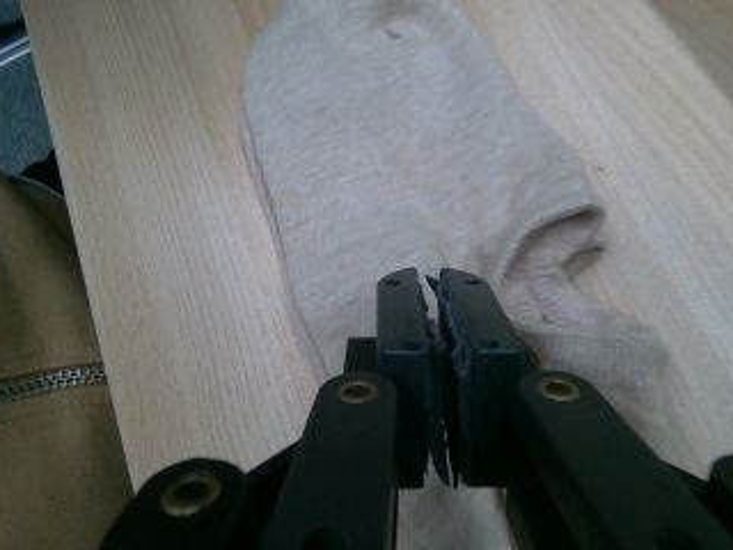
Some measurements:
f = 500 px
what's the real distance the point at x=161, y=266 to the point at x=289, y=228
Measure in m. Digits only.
0.044
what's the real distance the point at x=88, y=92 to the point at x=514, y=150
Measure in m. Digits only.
0.157
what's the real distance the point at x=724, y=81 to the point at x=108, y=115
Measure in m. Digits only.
0.201
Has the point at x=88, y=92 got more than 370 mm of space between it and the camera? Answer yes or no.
no
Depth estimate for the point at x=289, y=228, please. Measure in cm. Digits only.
15.3
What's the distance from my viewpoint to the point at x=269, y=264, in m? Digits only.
0.152
